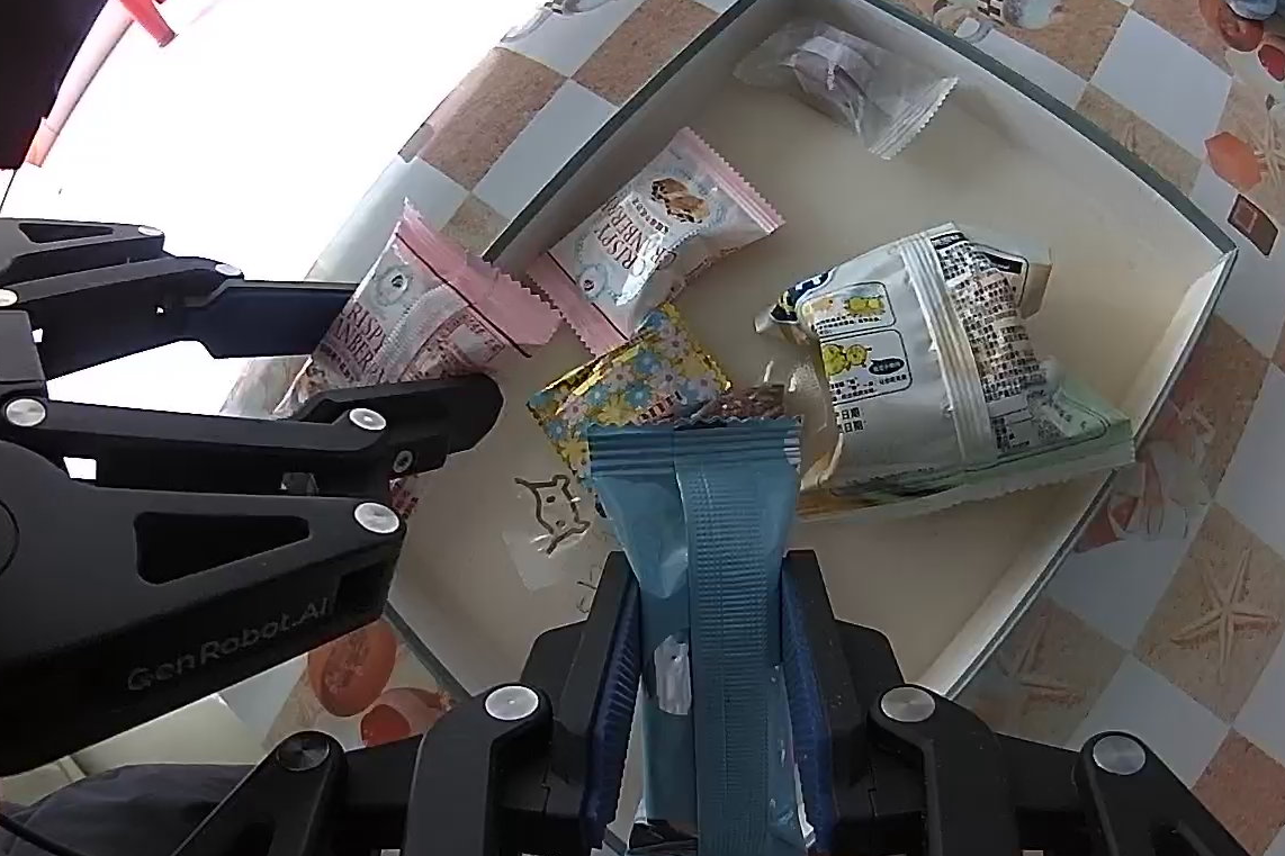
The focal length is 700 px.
Prompt: I'd like the real length of the pink packet near [690, 205], please.
Response: Roughly 8 cm

Prompt: I'd like the distance from the camera to the pink packet near [690, 205].
Response: Roughly 24 cm

